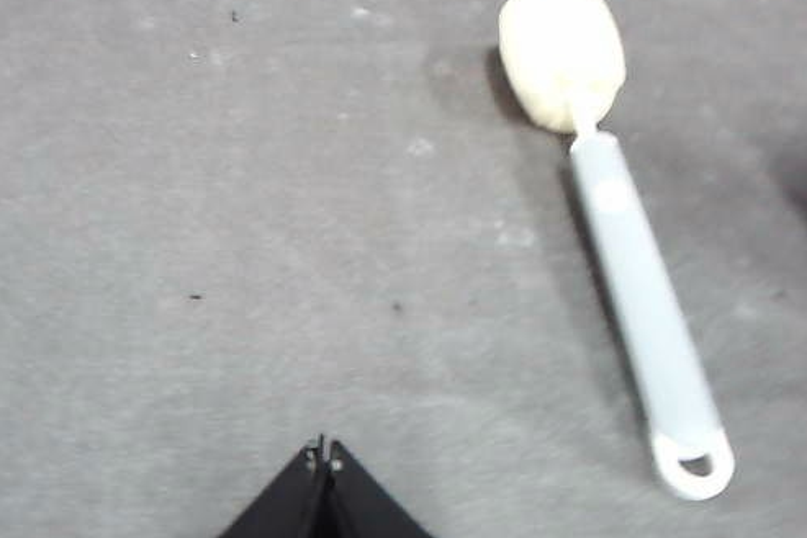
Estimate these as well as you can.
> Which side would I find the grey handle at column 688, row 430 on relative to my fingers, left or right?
right
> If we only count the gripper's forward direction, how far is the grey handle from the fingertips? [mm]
78
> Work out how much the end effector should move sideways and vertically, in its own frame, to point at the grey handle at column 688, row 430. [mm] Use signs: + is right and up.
107, -36
